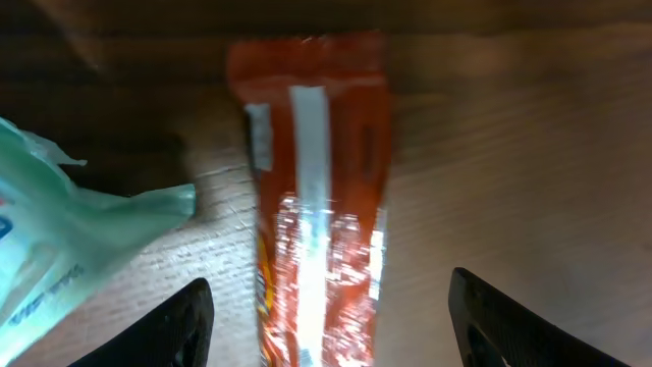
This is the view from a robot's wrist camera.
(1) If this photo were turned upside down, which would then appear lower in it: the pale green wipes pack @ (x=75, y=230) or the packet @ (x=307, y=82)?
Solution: the packet
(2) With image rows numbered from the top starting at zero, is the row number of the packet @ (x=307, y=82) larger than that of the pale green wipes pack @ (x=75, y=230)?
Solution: no
